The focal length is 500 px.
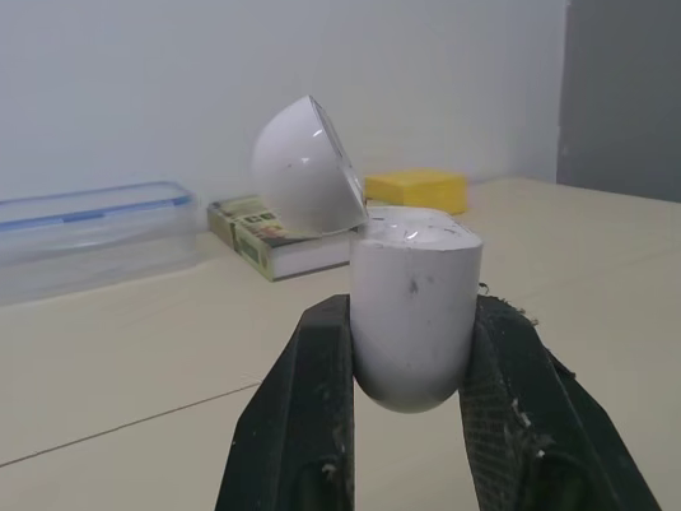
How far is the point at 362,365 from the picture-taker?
0.264 ft

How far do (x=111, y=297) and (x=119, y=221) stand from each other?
0.077 metres

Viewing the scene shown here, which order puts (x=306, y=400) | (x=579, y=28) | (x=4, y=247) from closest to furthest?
(x=306, y=400) → (x=4, y=247) → (x=579, y=28)

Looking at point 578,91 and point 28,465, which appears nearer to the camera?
point 28,465

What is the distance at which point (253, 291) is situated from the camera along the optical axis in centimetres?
45.3

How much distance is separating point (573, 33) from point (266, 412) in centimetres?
97.4

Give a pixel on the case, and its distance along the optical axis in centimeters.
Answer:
(411, 307), 7.4 centimeters

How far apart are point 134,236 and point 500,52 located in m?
0.655

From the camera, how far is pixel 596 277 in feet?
1.350

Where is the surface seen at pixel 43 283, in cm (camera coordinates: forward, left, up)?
(48.5, 28.4, -2.7)

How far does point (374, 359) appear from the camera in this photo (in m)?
0.078

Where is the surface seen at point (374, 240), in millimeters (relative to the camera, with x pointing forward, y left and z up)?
(75, -5, 2)

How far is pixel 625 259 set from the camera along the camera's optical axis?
444 mm

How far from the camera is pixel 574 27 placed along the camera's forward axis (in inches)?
33.15

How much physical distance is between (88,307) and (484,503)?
0.459 meters

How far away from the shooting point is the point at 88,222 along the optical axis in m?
0.486

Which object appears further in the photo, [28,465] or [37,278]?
[37,278]

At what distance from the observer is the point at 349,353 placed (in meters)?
0.075
